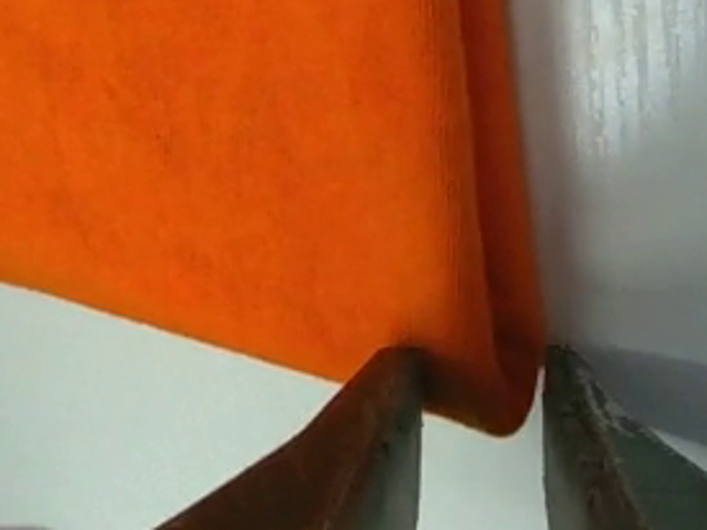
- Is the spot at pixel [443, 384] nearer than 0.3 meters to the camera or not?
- yep
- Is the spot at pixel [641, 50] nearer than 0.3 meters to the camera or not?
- yep
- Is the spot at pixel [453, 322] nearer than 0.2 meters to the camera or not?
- yep
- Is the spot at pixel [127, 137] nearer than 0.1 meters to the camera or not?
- nope
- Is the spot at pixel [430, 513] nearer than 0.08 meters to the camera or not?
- nope
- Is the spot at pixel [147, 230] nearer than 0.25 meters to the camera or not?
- yep
